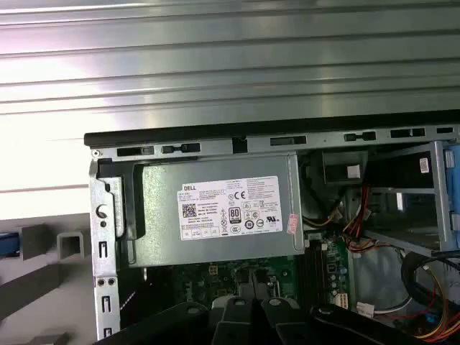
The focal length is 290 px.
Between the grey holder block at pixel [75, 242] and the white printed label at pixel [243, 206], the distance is 23.8 centimeters.
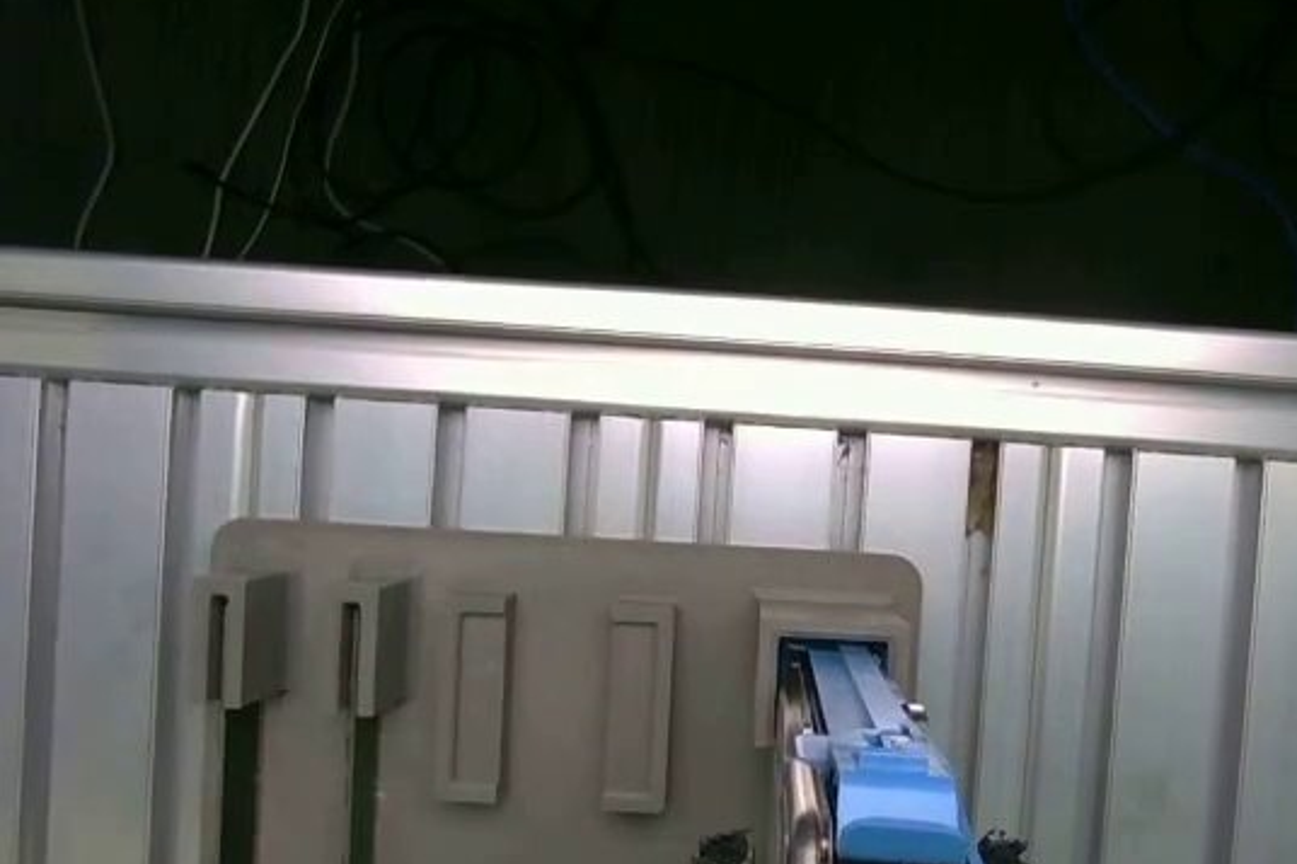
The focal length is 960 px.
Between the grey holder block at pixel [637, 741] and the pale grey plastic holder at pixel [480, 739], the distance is 4.4 centimeters.
